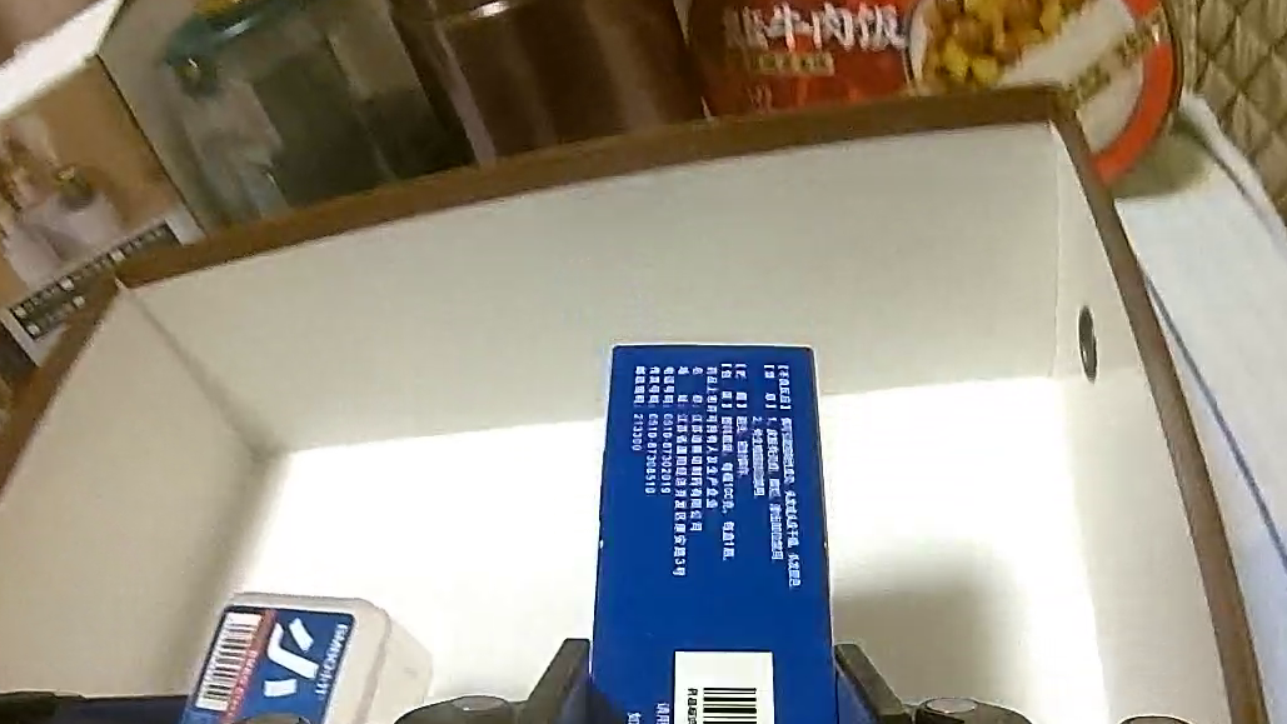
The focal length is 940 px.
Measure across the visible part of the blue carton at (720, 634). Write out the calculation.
Actual size ≈ 3.3 cm
Endpoints: (593, 634), (829, 634)
Size in pixels = 829 - 593 = 236 px
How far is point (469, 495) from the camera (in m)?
0.342
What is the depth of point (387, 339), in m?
0.321
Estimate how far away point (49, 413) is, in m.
0.272
